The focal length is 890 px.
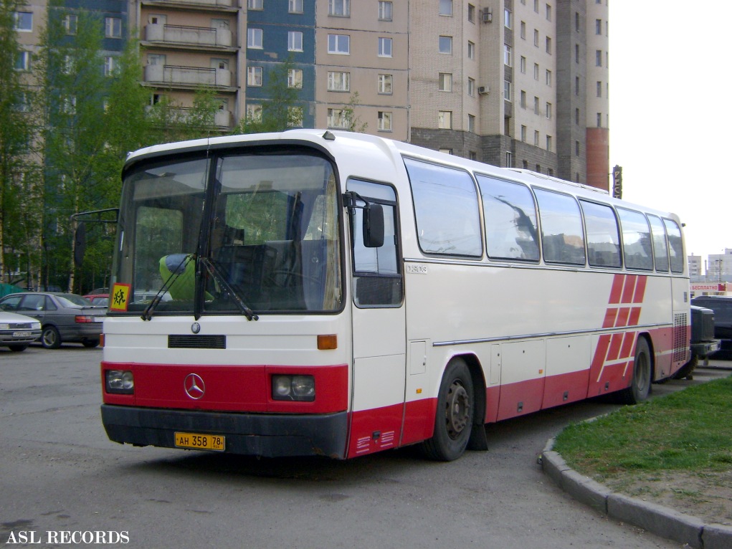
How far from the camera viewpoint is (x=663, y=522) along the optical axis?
637cm

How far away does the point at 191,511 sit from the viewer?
6.78 m

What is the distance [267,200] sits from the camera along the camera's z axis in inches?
303

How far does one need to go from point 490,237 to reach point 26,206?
35.1m

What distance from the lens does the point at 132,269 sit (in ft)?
27.7

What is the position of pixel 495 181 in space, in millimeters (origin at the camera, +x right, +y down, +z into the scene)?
(1547, -1113, 10688)

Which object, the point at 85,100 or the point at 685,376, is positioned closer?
the point at 685,376

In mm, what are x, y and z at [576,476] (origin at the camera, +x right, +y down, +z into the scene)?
(1819, 1754, 7723)

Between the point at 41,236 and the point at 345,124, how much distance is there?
943 inches

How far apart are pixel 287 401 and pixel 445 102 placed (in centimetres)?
5895

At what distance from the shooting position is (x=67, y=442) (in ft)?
32.8

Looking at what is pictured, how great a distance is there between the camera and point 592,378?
42.4 feet

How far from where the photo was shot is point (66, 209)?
41188mm

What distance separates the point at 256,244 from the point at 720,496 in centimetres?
421

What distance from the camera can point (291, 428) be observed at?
287 inches

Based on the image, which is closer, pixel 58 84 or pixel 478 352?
pixel 478 352

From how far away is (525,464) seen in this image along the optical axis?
30.4 ft

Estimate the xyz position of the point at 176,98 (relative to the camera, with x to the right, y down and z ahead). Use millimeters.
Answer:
(-12630, -11701, 59281)

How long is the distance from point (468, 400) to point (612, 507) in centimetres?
274

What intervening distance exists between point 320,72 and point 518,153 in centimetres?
1701

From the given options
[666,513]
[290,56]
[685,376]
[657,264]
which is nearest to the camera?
[666,513]

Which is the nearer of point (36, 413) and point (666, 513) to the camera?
point (666, 513)

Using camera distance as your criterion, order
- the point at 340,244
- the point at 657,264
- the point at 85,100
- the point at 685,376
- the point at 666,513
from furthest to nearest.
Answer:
the point at 85,100
the point at 685,376
the point at 657,264
the point at 340,244
the point at 666,513
